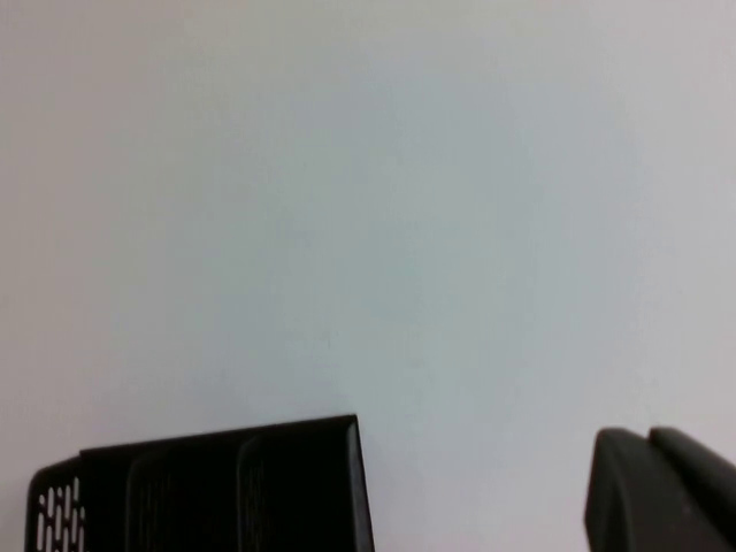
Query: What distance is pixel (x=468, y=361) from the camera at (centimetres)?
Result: 62.9 cm
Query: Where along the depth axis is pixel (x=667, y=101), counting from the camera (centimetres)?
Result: 63.9 cm
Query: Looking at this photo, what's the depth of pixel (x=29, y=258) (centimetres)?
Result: 65.2 cm
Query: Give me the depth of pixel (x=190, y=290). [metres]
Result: 0.646 m
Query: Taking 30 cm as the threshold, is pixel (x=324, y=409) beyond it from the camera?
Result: yes
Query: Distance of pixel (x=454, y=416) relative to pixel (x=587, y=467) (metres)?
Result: 0.122 m
